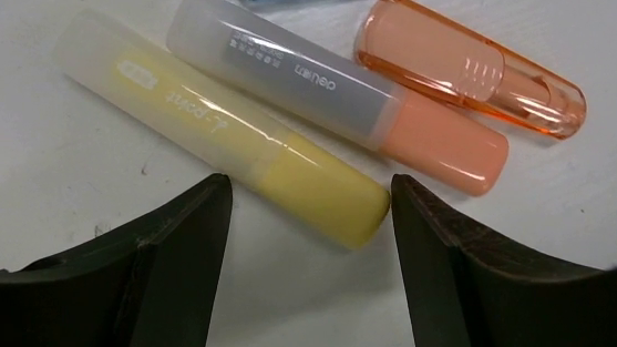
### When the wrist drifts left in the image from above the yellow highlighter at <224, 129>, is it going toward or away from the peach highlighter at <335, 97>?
away from

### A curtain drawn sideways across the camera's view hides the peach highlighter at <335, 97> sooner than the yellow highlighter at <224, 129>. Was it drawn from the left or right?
right

